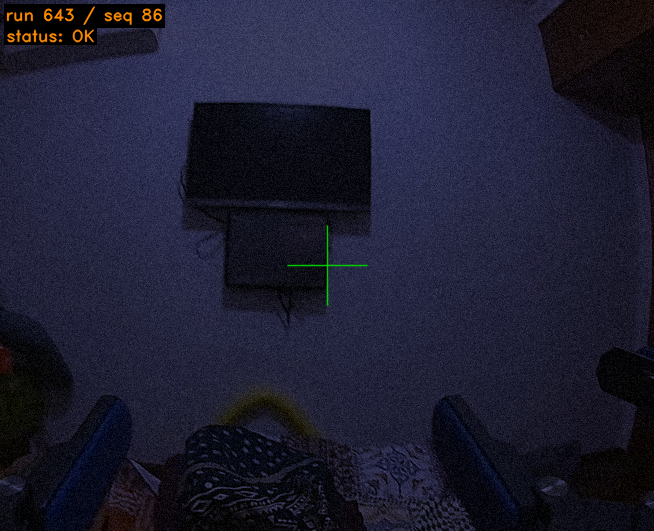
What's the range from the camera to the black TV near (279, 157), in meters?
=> approximately 1.54 meters
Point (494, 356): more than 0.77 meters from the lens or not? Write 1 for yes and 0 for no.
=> 1
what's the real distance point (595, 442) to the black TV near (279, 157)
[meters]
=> approximately 2.24 meters
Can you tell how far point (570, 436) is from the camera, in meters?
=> approximately 1.80 meters
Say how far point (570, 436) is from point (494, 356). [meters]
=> approximately 0.76 meters
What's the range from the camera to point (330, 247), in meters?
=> approximately 1.63 meters
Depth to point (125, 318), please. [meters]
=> approximately 1.50 meters
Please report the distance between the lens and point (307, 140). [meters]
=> approximately 1.56 meters
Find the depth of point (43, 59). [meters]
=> approximately 1.43 meters
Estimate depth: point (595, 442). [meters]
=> approximately 1.83 meters
